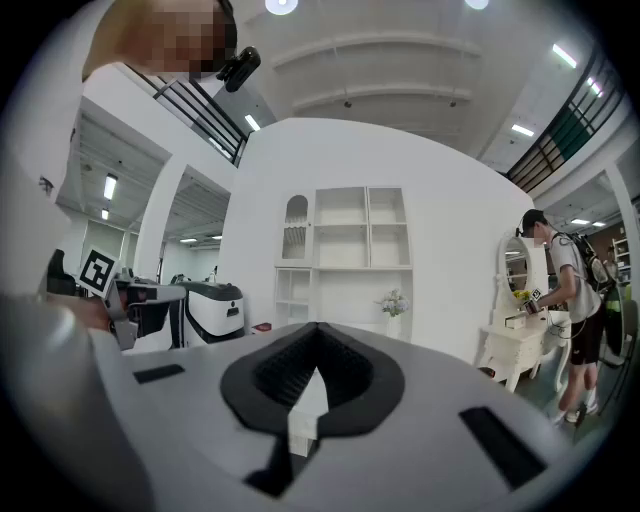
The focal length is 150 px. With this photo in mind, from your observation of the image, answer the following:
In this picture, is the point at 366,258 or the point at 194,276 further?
the point at 194,276

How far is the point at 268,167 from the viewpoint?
5.943ft

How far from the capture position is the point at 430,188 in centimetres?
119.3

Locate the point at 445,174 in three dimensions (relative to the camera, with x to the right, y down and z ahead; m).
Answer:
(1.269, -0.771, 1.176)

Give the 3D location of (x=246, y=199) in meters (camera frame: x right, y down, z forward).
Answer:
(-0.966, -0.668, 1.811)

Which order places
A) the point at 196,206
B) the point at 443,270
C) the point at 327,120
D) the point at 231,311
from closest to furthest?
the point at 443,270, the point at 231,311, the point at 327,120, the point at 196,206

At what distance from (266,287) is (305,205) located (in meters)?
0.899

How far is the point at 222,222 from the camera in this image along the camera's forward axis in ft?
11.500

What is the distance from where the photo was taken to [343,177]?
1450mm

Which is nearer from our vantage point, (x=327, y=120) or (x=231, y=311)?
(x=231, y=311)

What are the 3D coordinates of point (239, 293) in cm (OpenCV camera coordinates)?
(-78.2, 41.8, 133.3)

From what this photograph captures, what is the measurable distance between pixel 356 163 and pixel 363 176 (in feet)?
0.638

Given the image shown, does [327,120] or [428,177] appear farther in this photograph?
[327,120]

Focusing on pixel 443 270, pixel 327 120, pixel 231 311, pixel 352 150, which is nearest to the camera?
pixel 443 270

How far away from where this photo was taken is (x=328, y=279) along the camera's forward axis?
129.2 cm

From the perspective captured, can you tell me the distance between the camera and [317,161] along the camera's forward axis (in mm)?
1590

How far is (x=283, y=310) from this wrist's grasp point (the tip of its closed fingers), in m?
1.204

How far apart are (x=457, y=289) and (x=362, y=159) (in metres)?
1.538

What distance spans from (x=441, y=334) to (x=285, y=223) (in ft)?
5.134

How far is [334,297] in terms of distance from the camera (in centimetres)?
124.9

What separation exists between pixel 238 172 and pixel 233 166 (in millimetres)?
132

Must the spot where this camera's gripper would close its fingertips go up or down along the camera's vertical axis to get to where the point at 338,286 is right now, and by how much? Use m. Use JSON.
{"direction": "down", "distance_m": 0.254}

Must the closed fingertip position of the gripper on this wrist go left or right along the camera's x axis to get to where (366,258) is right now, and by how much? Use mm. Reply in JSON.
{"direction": "right", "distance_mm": 381}

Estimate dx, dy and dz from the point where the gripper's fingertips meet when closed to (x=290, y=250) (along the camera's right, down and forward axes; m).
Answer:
(-0.219, -0.053, 1.026)

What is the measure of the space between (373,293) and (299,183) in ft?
4.425

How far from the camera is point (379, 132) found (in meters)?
1.483

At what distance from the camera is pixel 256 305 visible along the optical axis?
57.56 inches
